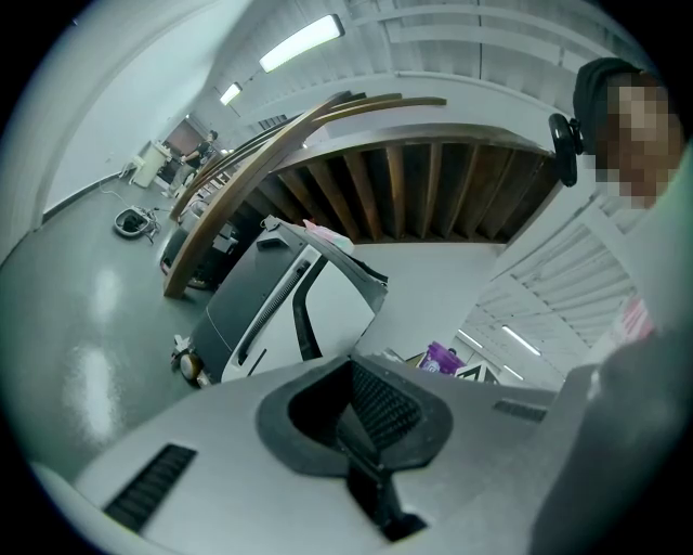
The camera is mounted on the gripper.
Q1. Quick one: depth of the spot at (497, 315) in centimeters? Reply in plain English.
A1. Approximately 287.0 cm.

Q2. Compute the depth of the spot at (300, 150) in camera coordinates. Use centimeters. Reply in plain English.
A2. 104.2 cm, roughly.

Q3. Assess if the spot at (389, 254) is at a larger distance from the camera than the spot at (273, 242).
A3. yes

Q4. Looking at this photo, would you say the spot at (469, 261) is nearer to the camera than the spot at (321, 157)?
A4. no

